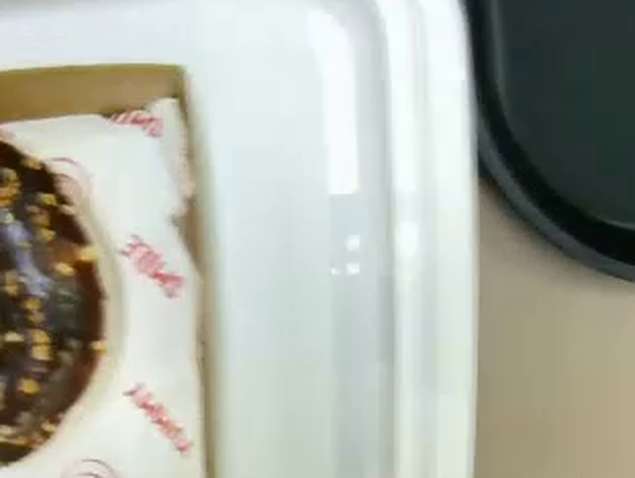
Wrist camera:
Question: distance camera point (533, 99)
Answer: Along the camera's viewing axis, point (533, 99) is 20.9 cm out.

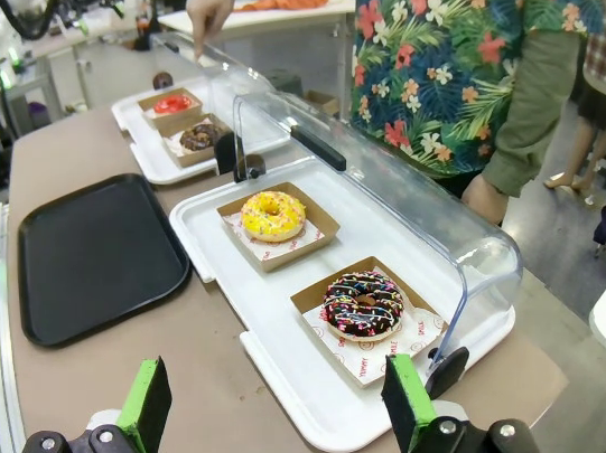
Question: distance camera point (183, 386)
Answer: Along the camera's viewing axis, point (183, 386) is 41.5 cm out.

